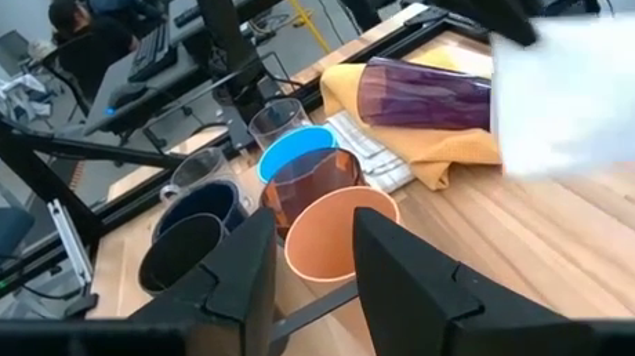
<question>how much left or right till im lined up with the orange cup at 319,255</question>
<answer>Right by 2.0 cm</answer>
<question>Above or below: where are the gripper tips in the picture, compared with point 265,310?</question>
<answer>Above</answer>
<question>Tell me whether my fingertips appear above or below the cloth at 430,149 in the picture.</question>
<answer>Below</answer>
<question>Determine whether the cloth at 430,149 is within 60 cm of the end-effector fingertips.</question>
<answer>Yes</answer>
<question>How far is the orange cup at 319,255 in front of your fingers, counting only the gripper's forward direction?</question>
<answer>17.0 cm</answer>
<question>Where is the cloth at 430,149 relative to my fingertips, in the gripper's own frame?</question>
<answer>Right by 16.0 cm, then down by 12.1 cm, then forward by 36.8 cm</answer>
